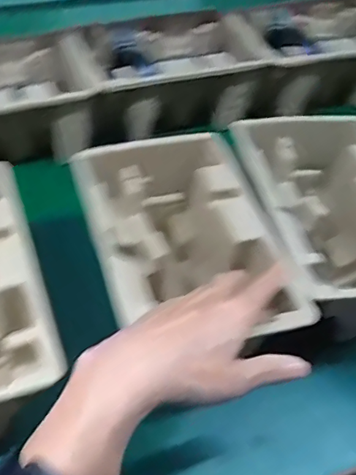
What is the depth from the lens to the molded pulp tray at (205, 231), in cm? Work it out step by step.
Opposite edges: (193, 133), (256, 338)
True size parallel to the image plane ≈ 19.7 cm
Apparent size = √((256 - 193)² + (338 - 133)²) = 214 px
Focal length ≈ 490 px
Depth = focal length · true size / apparent size = 490 · 19.7 / 214 = 45.1 cm
